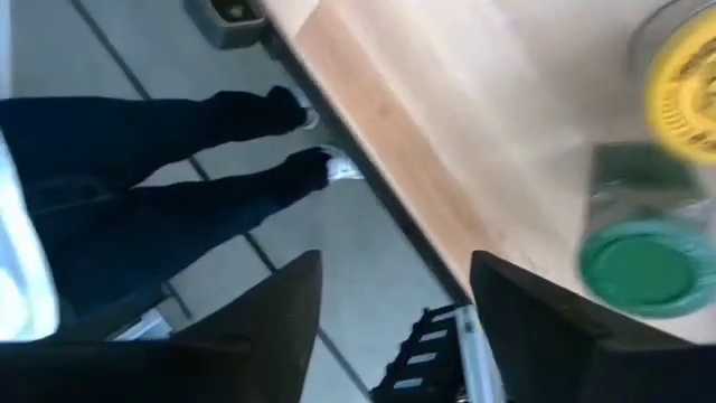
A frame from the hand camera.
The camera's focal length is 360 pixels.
what's the real distance the spot at pixel (472, 22) to the spot at pixel (413, 111)
(in mm)
Answer: about 71 millimeters
Given 900 millimeters, is the spot at pixel (350, 247) nearer the camera than that? Write 1 for yes and 0 for no.
Answer: 0
How far does the spot at pixel (160, 374) sit from the spot at pixel (150, 28) in mm?
Answer: about 1856 millimeters
Distance from the spot at pixel (614, 157) to the spot at pixel (350, 247) in mm?
Answer: about 1253 millimeters
